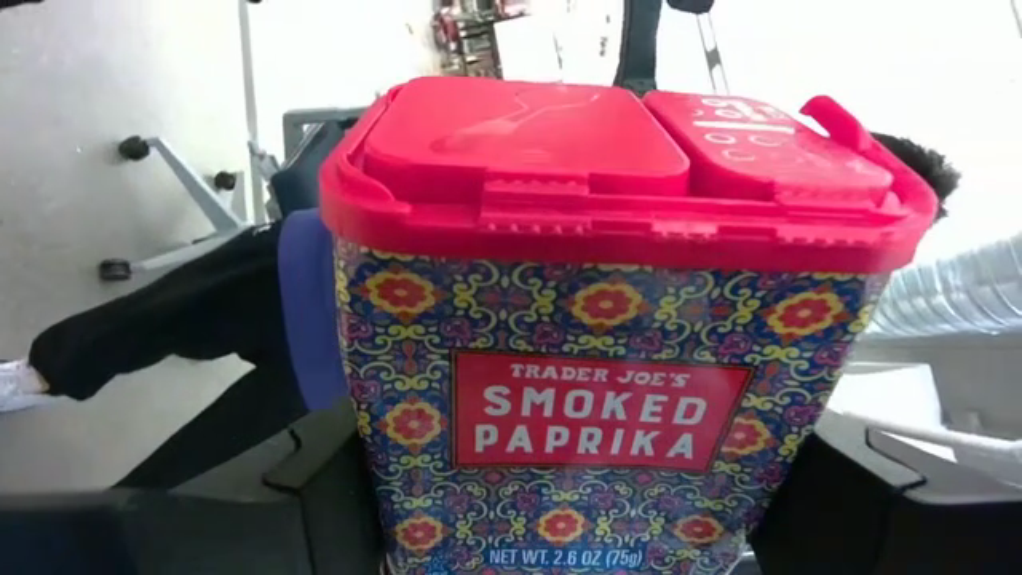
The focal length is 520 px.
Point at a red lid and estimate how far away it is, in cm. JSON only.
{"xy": [484, 168], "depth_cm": 4.9}
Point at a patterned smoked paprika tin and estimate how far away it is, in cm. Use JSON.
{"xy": [618, 254], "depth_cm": 4.9}
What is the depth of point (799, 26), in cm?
256.9
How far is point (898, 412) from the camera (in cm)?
256.2
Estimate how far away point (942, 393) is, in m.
2.475
